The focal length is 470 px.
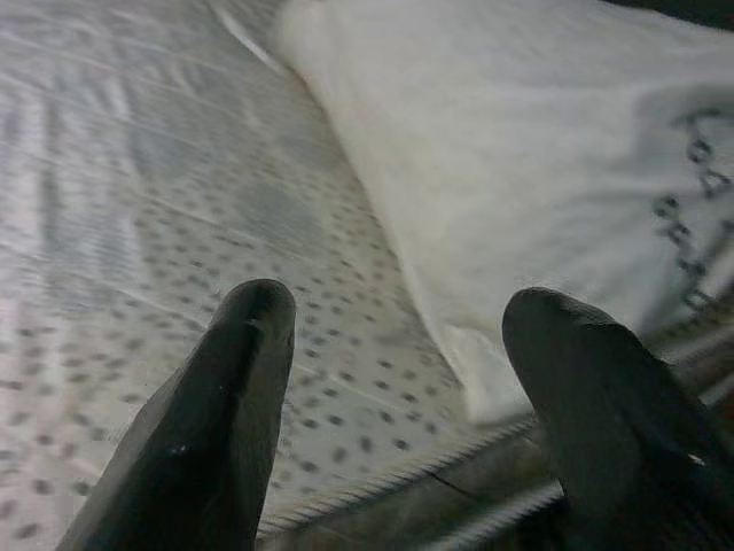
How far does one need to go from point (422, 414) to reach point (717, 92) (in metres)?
0.290

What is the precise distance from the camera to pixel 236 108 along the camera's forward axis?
0.546 metres

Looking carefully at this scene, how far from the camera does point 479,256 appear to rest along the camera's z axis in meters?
0.298

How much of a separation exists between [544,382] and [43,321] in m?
0.298

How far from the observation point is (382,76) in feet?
1.344

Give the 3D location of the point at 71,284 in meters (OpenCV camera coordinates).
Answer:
(-0.196, 0.006, 0.303)

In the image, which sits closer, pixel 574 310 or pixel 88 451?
pixel 574 310

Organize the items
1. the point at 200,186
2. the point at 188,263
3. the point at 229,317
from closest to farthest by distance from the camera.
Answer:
the point at 229,317, the point at 188,263, the point at 200,186

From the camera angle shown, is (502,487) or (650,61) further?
(650,61)

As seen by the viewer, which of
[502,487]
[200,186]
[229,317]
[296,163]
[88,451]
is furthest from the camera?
[296,163]

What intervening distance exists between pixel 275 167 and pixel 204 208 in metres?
0.103

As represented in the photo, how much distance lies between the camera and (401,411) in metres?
0.280

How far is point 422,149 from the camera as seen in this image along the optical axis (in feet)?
1.151

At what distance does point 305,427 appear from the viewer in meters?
0.260

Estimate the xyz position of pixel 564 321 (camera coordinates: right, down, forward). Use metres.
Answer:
(0.035, 0.009, 0.086)

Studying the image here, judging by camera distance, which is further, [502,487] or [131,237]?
[131,237]

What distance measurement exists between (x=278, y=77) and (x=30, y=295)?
45.8 centimetres

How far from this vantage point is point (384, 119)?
0.394 m

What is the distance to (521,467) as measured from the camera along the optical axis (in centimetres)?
29.4

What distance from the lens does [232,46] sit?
0.692 metres

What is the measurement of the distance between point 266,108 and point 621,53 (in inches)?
14.97

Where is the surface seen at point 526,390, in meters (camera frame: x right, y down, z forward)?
(0.033, 0.025, 0.099)

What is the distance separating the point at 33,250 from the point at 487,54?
1.171 ft
